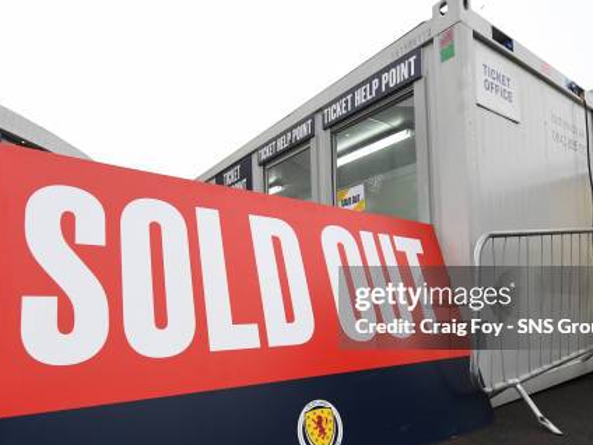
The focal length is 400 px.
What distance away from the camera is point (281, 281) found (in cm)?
190

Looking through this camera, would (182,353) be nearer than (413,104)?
Yes

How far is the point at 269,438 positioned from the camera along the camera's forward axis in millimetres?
1565

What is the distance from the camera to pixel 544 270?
3.30 metres

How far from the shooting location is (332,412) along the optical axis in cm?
177

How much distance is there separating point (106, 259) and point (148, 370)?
0.42 m

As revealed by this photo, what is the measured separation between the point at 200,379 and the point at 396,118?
2890 millimetres

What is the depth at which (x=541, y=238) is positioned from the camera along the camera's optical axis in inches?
128

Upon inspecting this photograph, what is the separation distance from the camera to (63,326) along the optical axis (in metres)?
1.26

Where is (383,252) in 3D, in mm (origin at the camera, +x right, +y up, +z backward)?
(506, -178, -2426)

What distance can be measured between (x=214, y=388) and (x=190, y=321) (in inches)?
10.5

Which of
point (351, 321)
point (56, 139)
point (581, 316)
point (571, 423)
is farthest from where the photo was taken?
point (56, 139)

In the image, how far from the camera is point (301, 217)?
2135 millimetres

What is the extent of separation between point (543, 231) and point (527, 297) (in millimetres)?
647

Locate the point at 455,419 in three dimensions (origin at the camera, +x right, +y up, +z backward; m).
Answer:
(0.84, -1.05, -2.23)

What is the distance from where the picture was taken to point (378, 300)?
7.43 ft

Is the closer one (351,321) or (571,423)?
(351,321)

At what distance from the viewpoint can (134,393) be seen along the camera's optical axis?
1.32 m

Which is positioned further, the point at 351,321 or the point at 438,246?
the point at 438,246

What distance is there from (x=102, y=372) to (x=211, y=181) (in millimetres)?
6134

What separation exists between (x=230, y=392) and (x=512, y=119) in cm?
287

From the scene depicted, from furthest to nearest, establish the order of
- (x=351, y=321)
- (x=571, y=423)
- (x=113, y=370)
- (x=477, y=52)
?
(x=477, y=52)
(x=571, y=423)
(x=351, y=321)
(x=113, y=370)

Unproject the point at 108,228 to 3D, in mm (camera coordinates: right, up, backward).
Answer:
(-709, -24, -1454)
